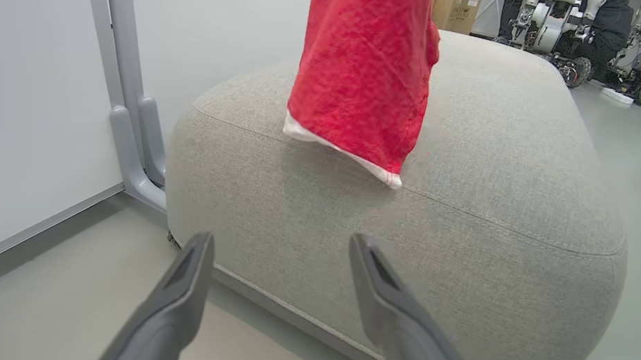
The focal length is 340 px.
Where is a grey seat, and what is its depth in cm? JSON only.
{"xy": [488, 195], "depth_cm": 31.7}
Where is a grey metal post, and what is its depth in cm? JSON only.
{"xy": [125, 104], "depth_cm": 64.7}
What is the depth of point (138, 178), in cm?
70.3
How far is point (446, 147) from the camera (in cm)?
35.4
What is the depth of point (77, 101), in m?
0.559
